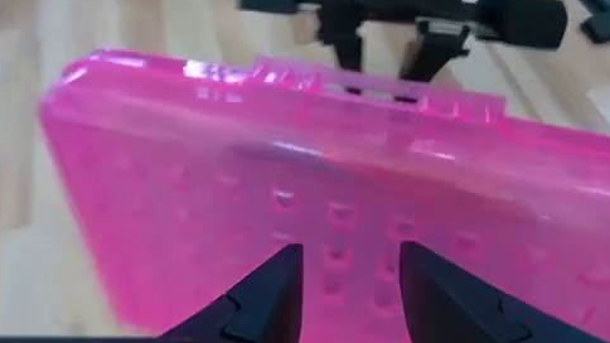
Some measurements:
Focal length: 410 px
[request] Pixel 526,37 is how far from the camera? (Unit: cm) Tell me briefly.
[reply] Close to 22.3 centimetres.
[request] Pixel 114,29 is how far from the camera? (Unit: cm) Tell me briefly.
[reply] Close to 38.4 centimetres.
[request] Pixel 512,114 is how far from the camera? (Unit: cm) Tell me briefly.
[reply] Close to 30.5 centimetres.
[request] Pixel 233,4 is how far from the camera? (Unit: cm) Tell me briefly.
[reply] Close to 39.2 centimetres.
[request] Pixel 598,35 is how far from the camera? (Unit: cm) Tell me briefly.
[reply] Close to 33.4 centimetres.
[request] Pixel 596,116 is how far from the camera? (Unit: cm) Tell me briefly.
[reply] Close to 29.8 centimetres.
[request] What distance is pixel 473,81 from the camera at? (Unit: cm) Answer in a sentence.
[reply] That's 32.4 centimetres.
